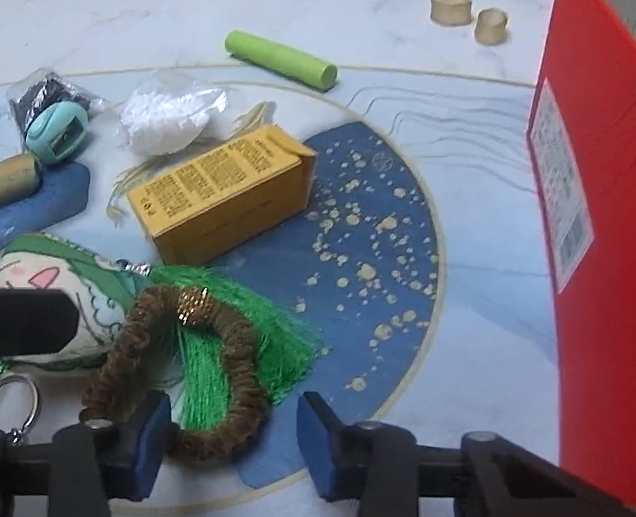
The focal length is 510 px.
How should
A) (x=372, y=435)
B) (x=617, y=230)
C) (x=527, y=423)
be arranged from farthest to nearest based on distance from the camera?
(x=527, y=423) > (x=617, y=230) > (x=372, y=435)

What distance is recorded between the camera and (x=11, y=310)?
11.8 centimetres

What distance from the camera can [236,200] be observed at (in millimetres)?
205

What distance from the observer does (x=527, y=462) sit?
8.2cm

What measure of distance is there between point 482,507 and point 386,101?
25.1 cm

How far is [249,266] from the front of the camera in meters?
0.219

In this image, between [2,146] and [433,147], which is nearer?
[433,147]

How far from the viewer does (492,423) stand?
175 millimetres

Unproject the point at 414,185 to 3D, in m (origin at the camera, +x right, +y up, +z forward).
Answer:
(0.047, 0.035, 0.245)

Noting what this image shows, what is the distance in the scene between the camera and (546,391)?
18.1 centimetres

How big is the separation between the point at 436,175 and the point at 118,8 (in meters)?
0.326

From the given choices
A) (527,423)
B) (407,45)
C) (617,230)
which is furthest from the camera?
(407,45)

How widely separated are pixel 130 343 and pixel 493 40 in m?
0.308

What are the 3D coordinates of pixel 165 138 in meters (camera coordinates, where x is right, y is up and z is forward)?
(-0.076, 0.061, 0.247)

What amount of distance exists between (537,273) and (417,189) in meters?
0.070

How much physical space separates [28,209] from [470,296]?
0.748ft

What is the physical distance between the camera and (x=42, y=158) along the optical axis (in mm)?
253

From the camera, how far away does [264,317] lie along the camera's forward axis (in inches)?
7.70

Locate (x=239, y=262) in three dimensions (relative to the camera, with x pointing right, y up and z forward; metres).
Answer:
(-0.034, -0.002, 0.220)

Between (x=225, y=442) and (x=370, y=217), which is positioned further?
(x=370, y=217)

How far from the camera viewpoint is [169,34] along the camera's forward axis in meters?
0.351

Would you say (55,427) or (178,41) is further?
(178,41)

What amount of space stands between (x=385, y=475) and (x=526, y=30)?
36.9cm
